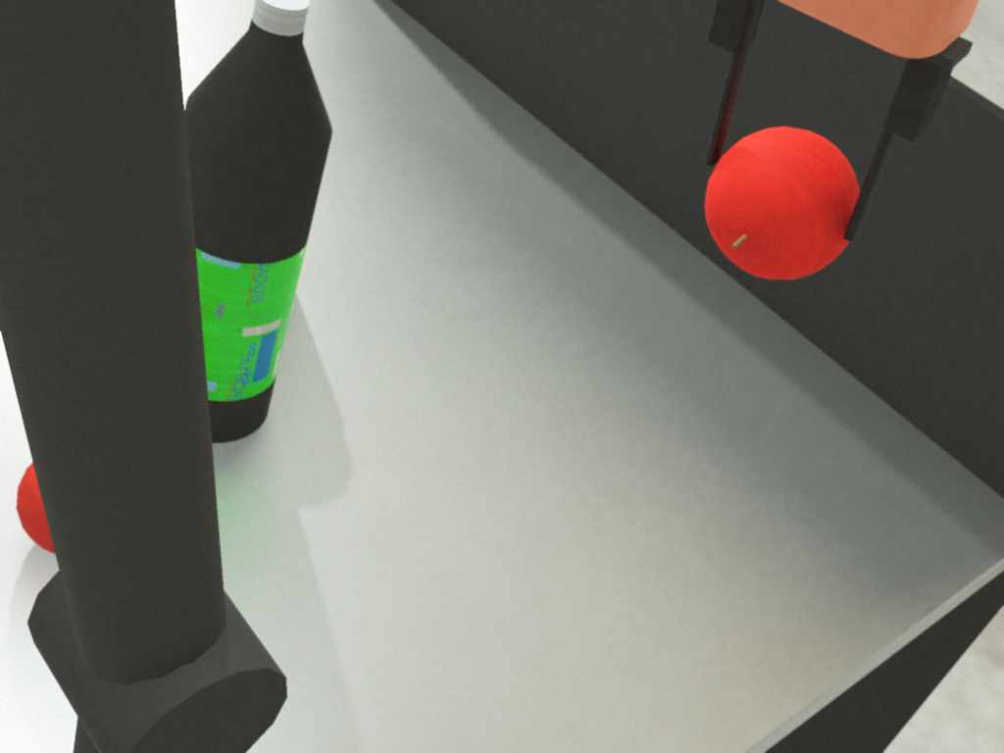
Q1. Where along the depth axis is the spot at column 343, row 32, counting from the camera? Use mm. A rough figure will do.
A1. 1408

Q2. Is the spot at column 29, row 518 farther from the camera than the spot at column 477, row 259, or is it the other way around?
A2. spot at column 477, row 259

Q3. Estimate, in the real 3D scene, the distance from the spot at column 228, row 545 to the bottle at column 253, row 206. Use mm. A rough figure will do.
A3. 218

